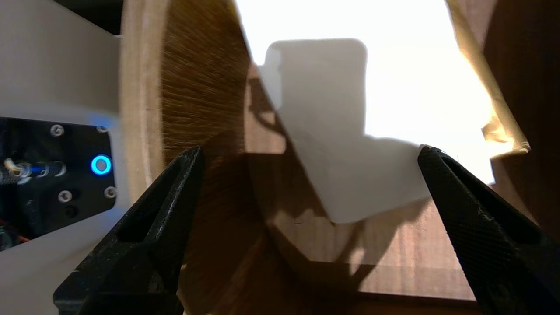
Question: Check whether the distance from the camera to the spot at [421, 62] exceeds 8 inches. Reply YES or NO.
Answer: NO

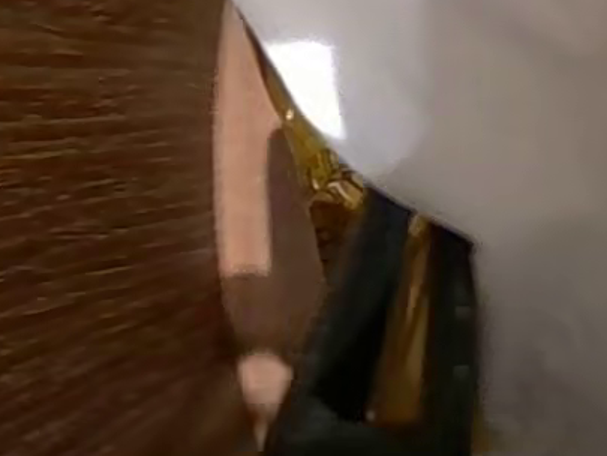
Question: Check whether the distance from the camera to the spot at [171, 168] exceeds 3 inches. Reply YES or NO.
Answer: YES

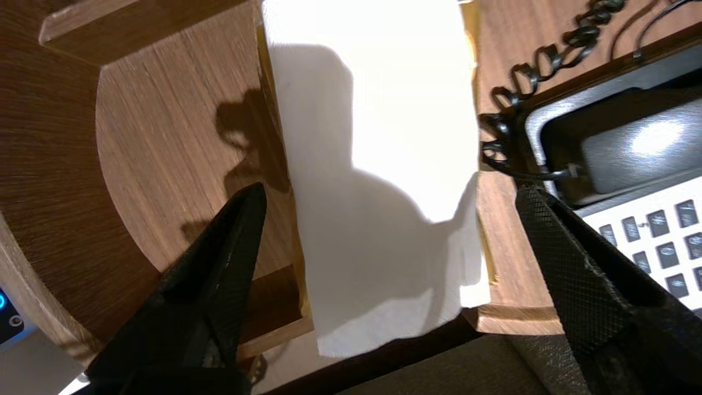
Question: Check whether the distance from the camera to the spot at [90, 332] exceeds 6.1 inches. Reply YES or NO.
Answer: YES

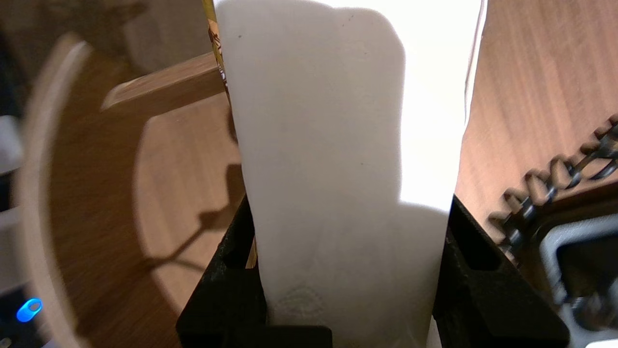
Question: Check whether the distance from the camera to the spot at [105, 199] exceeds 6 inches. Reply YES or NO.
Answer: YES

